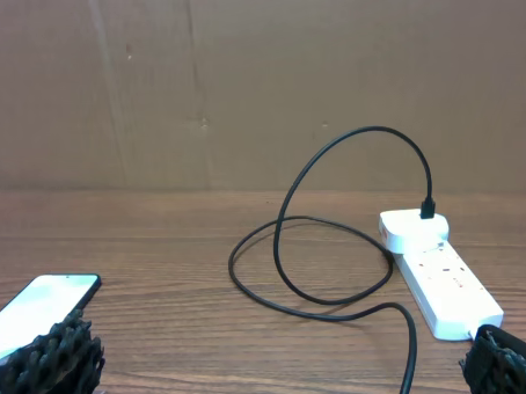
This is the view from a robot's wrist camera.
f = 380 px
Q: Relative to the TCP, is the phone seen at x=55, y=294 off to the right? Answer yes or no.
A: No.
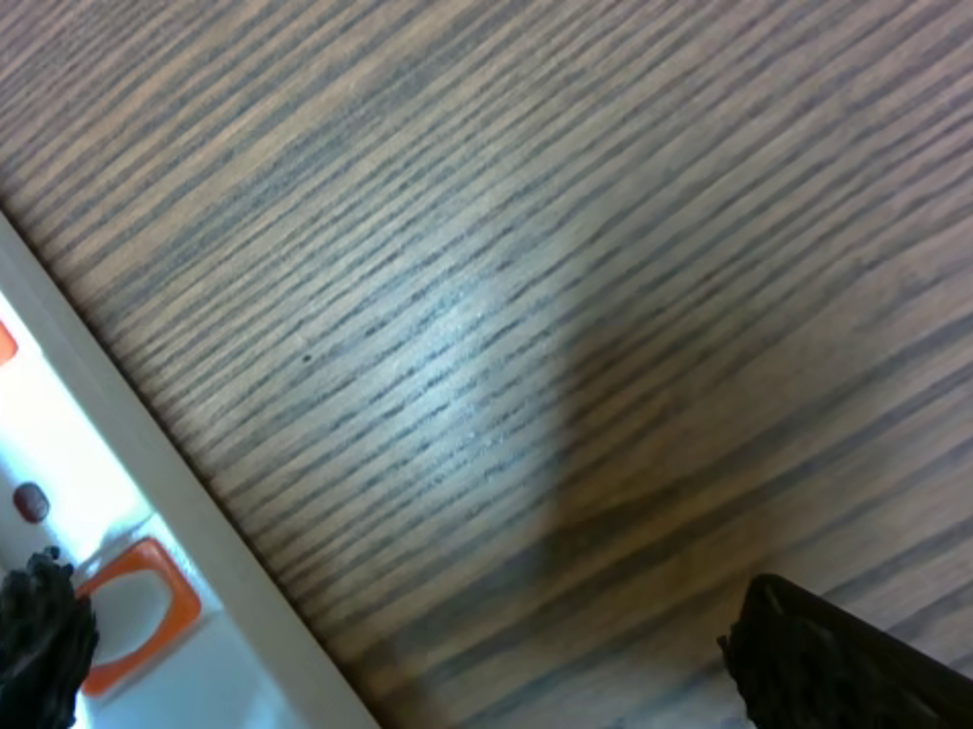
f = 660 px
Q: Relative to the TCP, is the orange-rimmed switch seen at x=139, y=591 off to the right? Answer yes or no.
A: No.
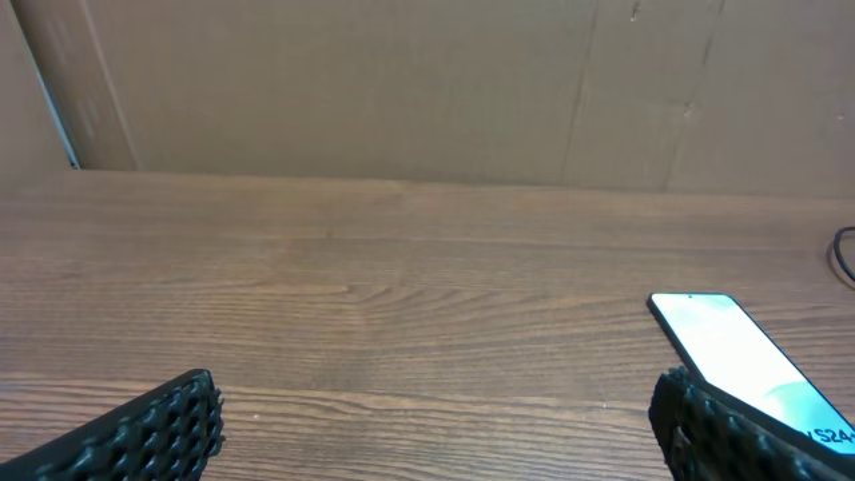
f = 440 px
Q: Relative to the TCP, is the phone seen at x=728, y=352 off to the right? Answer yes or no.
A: Yes.
